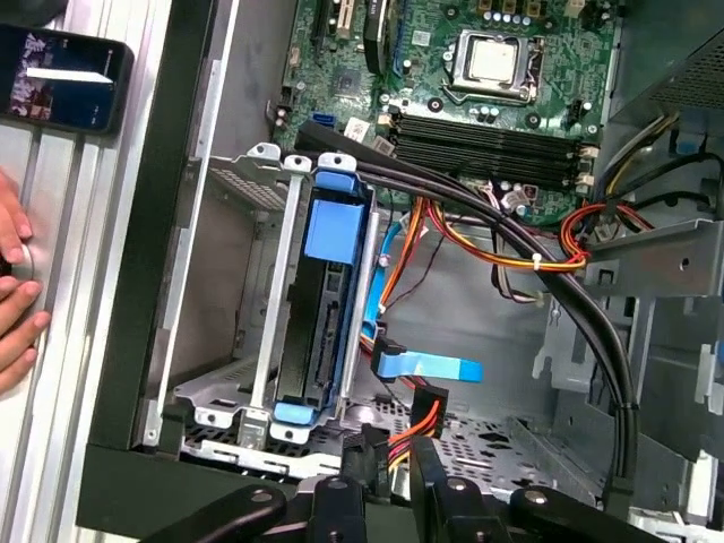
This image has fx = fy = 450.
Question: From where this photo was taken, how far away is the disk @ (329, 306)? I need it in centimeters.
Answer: 20.5 centimetres or so.

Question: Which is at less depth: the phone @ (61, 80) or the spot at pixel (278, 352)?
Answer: The spot at pixel (278, 352) sits closer.

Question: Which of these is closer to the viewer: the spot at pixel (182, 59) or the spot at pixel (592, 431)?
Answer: That's the spot at pixel (182, 59).

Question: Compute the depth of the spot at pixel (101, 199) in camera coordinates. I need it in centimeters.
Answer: Roughly 37.8 centimetres.

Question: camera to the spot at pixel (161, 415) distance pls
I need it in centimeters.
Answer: Close to 19.2 centimetres.

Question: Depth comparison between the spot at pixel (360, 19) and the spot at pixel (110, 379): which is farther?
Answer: I'd go with the spot at pixel (360, 19).

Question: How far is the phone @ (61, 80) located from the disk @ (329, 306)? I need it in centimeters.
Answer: Around 33.7 centimetres.

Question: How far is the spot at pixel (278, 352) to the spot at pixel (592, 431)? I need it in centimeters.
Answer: Just about 20.3 centimetres.

